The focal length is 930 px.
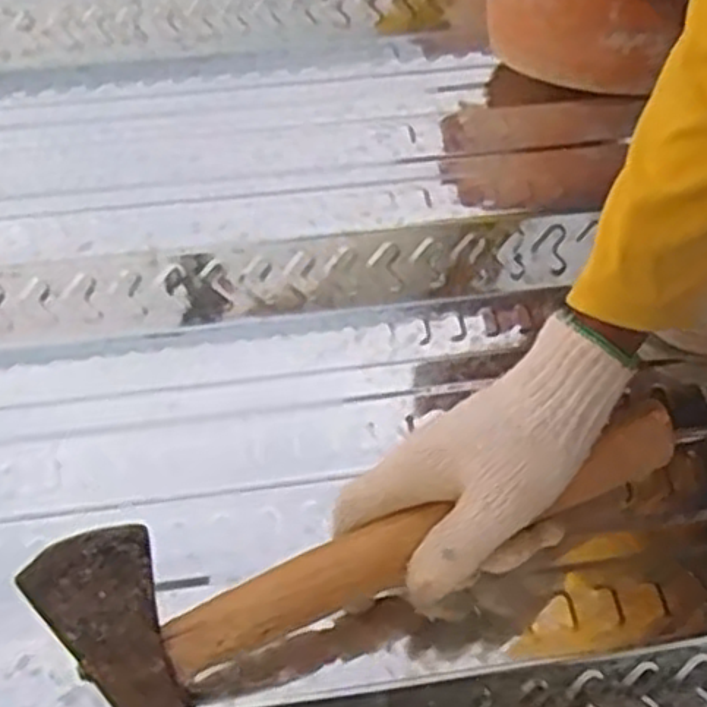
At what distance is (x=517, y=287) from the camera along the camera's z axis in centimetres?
74.4

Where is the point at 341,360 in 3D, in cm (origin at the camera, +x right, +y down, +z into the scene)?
(-0.8, 0.7, 71.6)

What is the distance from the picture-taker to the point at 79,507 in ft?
2.037

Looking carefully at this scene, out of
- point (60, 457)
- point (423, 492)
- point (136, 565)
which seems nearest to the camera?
point (136, 565)

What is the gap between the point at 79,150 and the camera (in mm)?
815

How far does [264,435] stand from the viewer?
0.671 metres

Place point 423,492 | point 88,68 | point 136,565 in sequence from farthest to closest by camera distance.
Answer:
point 88,68 → point 423,492 → point 136,565

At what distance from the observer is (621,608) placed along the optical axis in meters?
0.525

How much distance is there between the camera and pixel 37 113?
35.86 inches

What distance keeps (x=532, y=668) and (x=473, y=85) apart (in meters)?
0.609

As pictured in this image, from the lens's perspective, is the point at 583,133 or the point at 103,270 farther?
the point at 583,133

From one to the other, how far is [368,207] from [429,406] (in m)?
0.168

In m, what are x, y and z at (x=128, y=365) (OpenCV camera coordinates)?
(-0.171, 0.010, 0.719)

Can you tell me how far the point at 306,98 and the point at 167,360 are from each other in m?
0.307

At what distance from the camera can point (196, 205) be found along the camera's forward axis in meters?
0.743

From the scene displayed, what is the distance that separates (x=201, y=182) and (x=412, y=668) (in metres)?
0.429

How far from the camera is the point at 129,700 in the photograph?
1.542 feet

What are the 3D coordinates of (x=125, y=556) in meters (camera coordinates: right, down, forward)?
(-0.108, 0.097, 0.441)

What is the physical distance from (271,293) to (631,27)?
0.367 metres

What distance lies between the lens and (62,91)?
0.944 metres

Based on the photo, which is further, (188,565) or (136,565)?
(188,565)

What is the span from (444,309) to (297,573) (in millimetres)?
311

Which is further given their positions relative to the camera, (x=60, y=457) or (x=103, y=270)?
(x=103, y=270)
